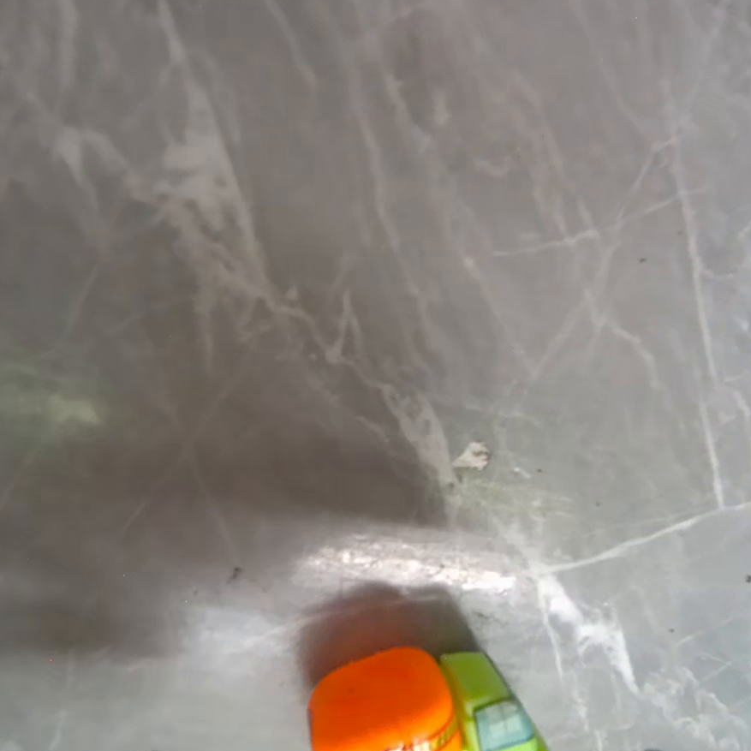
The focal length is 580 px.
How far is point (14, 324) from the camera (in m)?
0.093
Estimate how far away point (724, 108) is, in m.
0.115
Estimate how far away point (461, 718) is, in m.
0.117
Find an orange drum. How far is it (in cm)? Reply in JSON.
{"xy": [387, 742], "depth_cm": 11.0}
